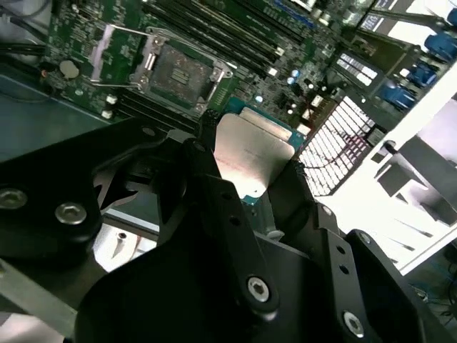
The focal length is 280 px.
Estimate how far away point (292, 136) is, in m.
0.14
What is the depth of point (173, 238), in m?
0.07
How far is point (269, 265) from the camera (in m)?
0.08
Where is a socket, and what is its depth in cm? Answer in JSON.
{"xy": [179, 71], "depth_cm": 32.0}
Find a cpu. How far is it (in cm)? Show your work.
Location: (249, 146)
Endpoints: (216, 127), (278, 174)
Span in pixels = √((278 − 216)² + (174 − 127)²) = 78 px
Actual span ≈ 4.2 cm
Distance from the camera = focal length × actual span ÷ span in pixels = 280 × 4.2 ÷ 78 = 15.1 cm
